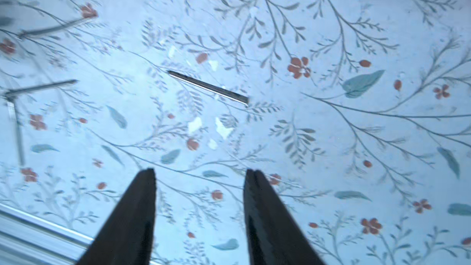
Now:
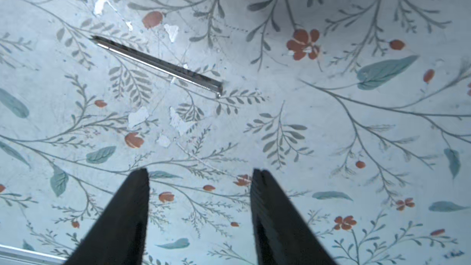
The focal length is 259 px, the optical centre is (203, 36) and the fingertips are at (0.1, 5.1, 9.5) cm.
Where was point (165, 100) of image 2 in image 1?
[211, 112]
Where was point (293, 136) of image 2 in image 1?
[306, 139]
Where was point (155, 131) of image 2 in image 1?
[206, 136]
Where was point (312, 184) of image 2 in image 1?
[332, 183]
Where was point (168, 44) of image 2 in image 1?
[212, 72]
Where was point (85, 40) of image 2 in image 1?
[163, 73]
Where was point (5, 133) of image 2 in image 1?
[111, 140]
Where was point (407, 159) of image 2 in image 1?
[407, 158]
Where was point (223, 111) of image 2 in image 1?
[251, 119]
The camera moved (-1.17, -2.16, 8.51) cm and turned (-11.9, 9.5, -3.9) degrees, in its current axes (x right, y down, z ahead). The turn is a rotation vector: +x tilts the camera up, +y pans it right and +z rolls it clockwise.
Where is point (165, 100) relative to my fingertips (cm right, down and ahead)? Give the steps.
Same point in image 1: (211, 112)
Lens distortion: small
Corrected for the turn = (211, 112) rotated by (11.9, -9.5, 3.9) degrees = (165, 55)
Parallax in y = 55 - 100 = -45 px
Pixels from centre = 55 - 36 = 19 px
Depth = (focal length × move down - pixels from centre × move ahead) / parallax = (259 × (-2.16) - 19 × 8.51) / (-45) = (-559.44 - 161.69) / (-45) = -721.13 / (-45) = 16.0 cm
Right of the camera ≈ -2.4 cm
Down from the camera ≈ 3.7 cm
Offset = (right, down, depth) - fingertips = (-2.4, 3.7, 16.0) - (0.1, 5.1, 9.5) = (-2.5, -1.4, 6.5) cm
Is that point where the fingertips would close? no
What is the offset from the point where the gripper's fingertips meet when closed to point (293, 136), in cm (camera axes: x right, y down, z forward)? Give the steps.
Same point in image 1: (306, 139)
Lens distortion: small
Corrected for the turn = (306, 139) rotated by (11.9, -9.5, 3.9) degrees = (250, 82)
Parallax in y = 82 - 136 = -54 px
Pixels from centre = 82 - 36 = 46 px
Depth = (focal length × move down - pixels from centre × move ahead) / parallax = (259 × (-2.16) - 46 × 8.51) / (-54) = (-559.44 - 391.46) / (-54) = -950.9 / (-54) = 17.6 cm
Right of the camera ≈ 6.2 cm
Down from the camera ≈ 6.4 cm
Offset = (right, down, depth) - fingertips = (6.2, 6.4, 17.6) - (0.1, 5.1, 9.5) = (6.1, 1.3, 8.1) cm
Is that point where the fingertips would close? no
